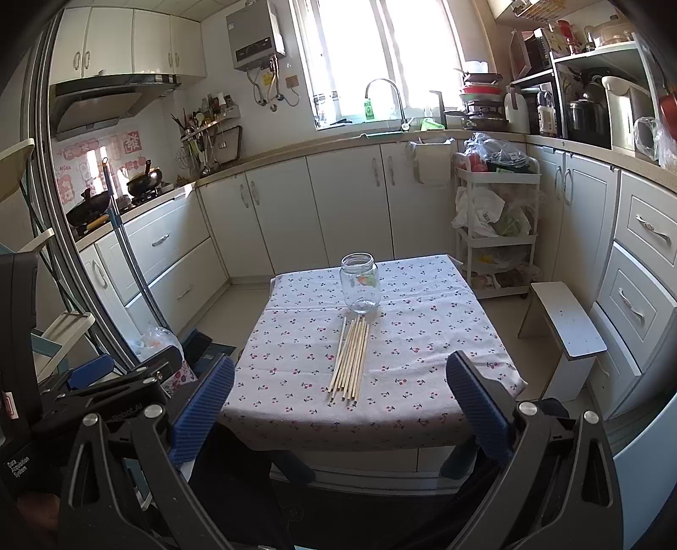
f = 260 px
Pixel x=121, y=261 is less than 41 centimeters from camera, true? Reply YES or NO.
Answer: NO
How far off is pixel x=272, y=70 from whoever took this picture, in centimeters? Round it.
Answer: 130 centimeters
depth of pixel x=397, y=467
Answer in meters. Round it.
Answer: 0.61 meters
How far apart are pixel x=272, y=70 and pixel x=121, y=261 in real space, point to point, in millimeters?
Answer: 1529 millimeters
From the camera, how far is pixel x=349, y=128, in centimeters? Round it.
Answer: 155 centimeters
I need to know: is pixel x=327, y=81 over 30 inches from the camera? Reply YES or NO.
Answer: YES
